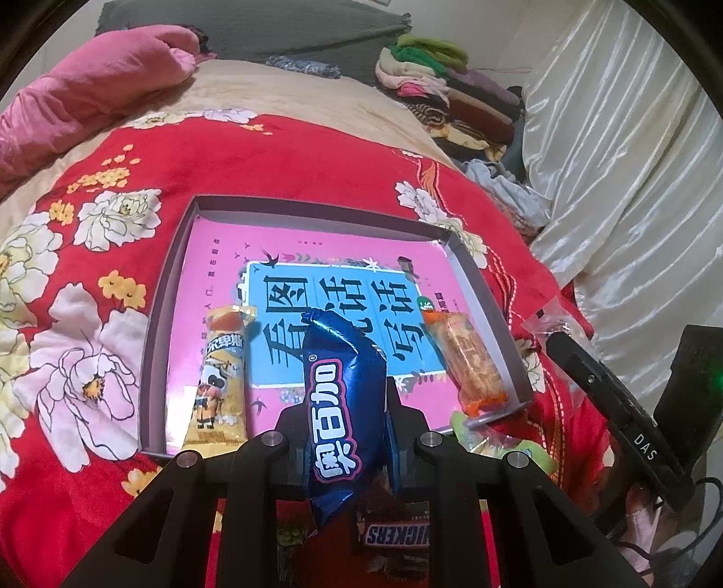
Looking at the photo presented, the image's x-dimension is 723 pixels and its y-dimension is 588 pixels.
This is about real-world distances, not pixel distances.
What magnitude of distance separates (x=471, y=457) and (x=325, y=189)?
35.8 cm

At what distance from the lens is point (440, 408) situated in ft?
0.698

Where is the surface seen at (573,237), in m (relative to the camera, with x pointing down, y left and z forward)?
(-0.312, -1.098, 1.156)

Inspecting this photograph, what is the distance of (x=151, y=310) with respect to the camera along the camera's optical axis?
14.8 centimetres

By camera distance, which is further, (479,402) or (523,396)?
(523,396)

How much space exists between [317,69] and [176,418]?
174.4 cm

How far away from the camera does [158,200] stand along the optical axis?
23.1cm

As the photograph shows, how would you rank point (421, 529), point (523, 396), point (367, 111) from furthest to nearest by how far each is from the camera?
point (367, 111)
point (523, 396)
point (421, 529)

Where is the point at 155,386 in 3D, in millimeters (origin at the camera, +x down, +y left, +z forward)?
(55, 128, 136)

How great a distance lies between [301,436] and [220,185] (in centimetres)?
32.2

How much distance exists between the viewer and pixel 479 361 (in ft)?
0.727

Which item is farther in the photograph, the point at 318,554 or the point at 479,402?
the point at 479,402

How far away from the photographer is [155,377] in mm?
140

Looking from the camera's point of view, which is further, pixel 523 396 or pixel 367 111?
pixel 367 111

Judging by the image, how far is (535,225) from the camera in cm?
125.5

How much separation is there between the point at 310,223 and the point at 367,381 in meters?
0.235

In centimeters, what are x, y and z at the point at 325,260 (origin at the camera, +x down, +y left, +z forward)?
(-3.2, 3.5, 27.1)

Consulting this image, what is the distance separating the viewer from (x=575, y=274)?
3.771ft

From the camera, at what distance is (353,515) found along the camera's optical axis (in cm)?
14.3

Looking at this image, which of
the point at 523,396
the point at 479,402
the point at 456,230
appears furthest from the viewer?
the point at 456,230

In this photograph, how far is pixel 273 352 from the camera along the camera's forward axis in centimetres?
19.6

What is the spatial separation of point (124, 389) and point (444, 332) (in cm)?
25.5

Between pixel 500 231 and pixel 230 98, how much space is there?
728mm
